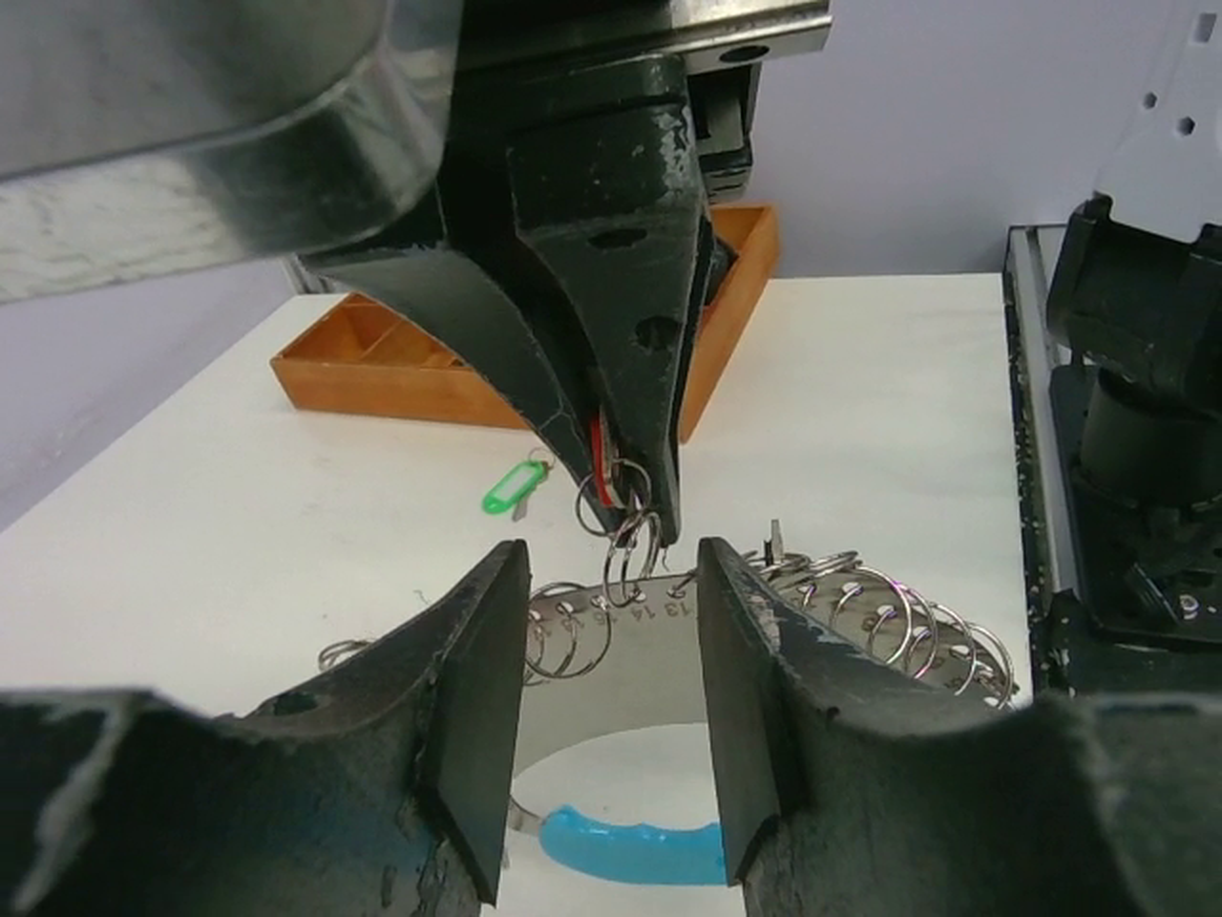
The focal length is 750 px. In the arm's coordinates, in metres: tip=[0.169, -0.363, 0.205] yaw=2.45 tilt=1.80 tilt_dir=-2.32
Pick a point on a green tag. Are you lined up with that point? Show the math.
Green tag: at (527, 472)
Spot straight below the gripper: (610, 553)
Error right in the image ≈ -0.099 m
Error up in the image ≈ 0.276 m
Image right, in the arm's axes = (cos(yaw), sin(yaw)) = (cos(2.45), sin(2.45)) = (-0.770, 0.638)
Image up, in the arm's axes = (-sin(yaw), cos(yaw)) = (-0.638, -0.770)
Move = error right × image right + error up × image up = -0.099 × (-0.770, 0.638) + 0.276 × (-0.638, -0.770) = (-0.100, -0.276) m
Goal = tip + move = (0.169, -0.363) + (-0.100, -0.276) = (0.069, -0.639) m
Distance to move = √((-0.100)² + (-0.276)²) = 0.294 m
Lined up (within 0.02 m)? 0.294 ≥ 0.02, so no
